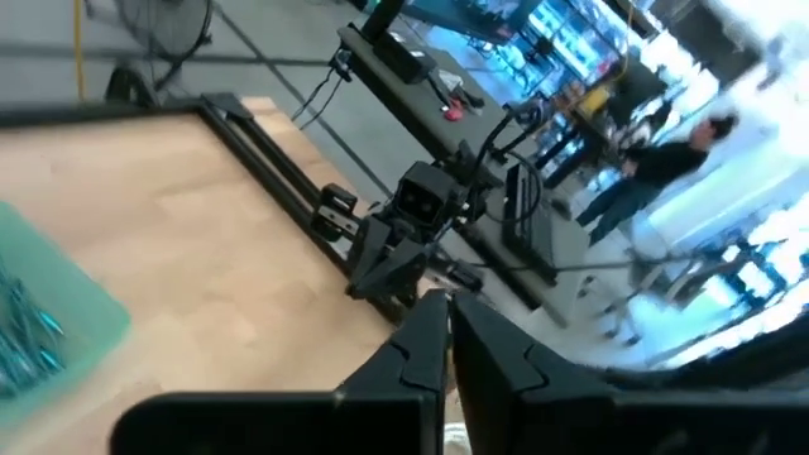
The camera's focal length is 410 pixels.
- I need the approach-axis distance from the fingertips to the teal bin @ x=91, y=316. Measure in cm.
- 19.4 cm
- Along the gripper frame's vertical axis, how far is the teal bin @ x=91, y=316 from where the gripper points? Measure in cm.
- 12.6 cm down
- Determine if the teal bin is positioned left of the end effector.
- Yes
